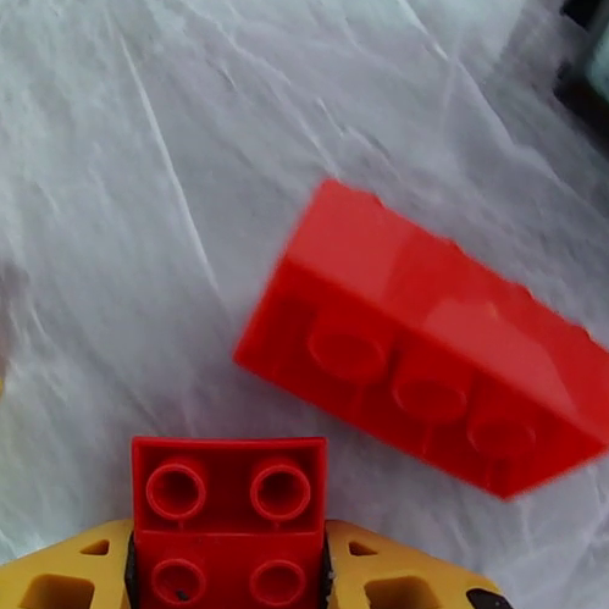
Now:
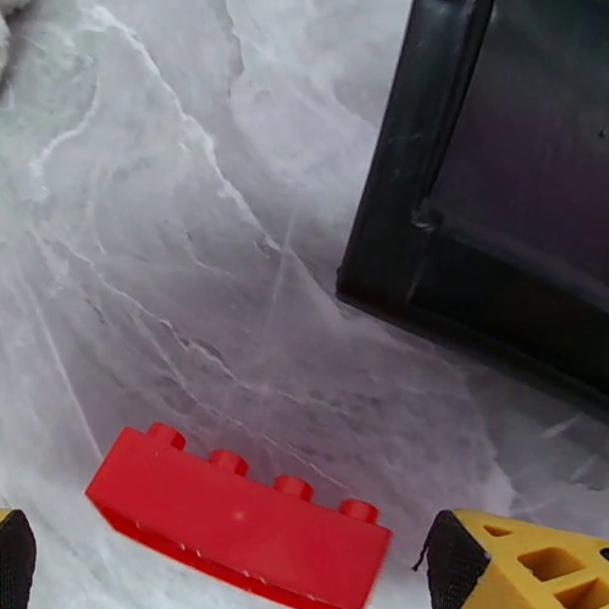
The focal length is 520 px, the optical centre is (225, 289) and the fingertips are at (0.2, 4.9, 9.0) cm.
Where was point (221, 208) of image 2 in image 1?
[384, 5]
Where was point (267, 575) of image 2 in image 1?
[531, 390]
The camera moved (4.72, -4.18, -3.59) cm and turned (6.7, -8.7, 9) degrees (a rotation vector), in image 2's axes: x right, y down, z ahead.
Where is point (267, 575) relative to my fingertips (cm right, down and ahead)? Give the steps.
In image 1: (531, 390)
Lens distortion: too large to triangulate
Depth by eye ≈ 9.1 cm
Right of the camera ≈ 0.9 cm
Down from the camera ≈ 5.7 cm
Offset = (right, down, depth) − fingertips = (0.9, 5.7, 9.1) − (0.2, 4.9, 9.0) = (0.7, 0.8, 0.1) cm
Between the fingers? yes
